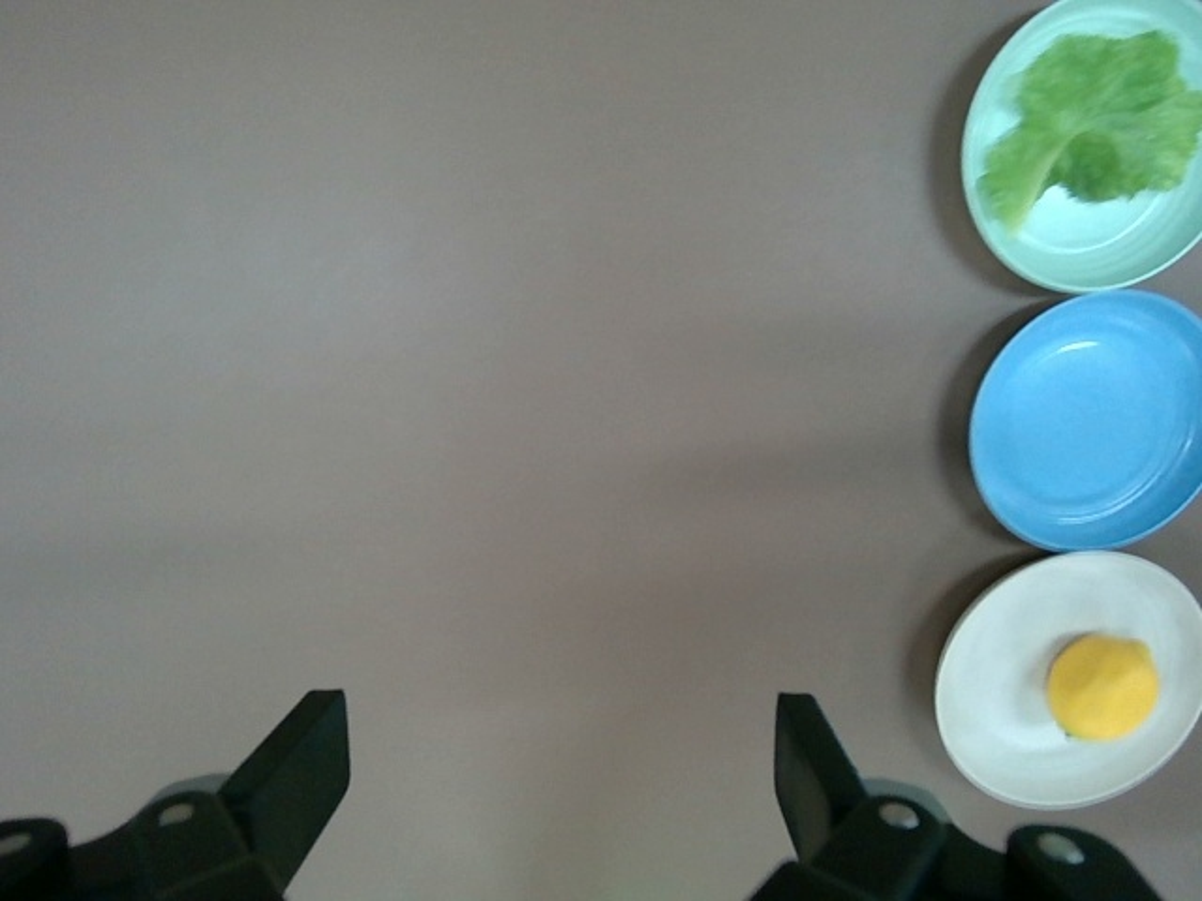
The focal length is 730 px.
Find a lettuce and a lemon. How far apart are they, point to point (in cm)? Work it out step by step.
Lettuce: pixel (1090, 141), depth ≈ 49.5 cm
Lemon: pixel (1103, 686), depth ≈ 55.9 cm
Gap in the image plane ≈ 39.8 cm
Depth gap = 55.9 - 49.5 = 6.4 cm
Total distance = √(gap in the image plane² + depth gap²) = √(39.8² + 6.4²) = 40.3 cm
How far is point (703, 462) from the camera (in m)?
0.556
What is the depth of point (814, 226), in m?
0.522
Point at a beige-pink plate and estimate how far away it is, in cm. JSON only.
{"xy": [977, 699], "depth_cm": 60.3}
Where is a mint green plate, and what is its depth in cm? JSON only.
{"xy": [1099, 254], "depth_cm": 52.3}
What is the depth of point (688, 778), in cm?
61.6
